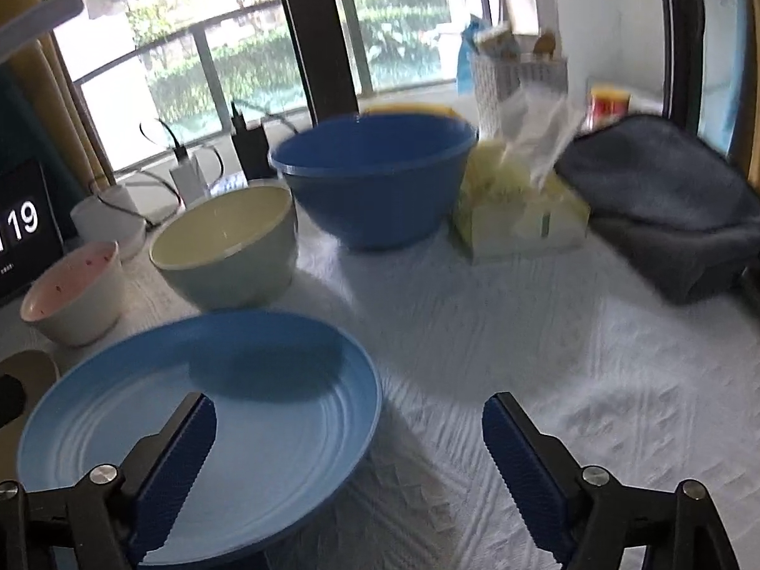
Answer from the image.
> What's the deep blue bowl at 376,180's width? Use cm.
12 centimetres
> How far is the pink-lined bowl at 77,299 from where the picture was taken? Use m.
0.25 metres
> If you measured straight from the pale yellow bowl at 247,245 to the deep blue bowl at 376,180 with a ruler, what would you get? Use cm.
9 centimetres
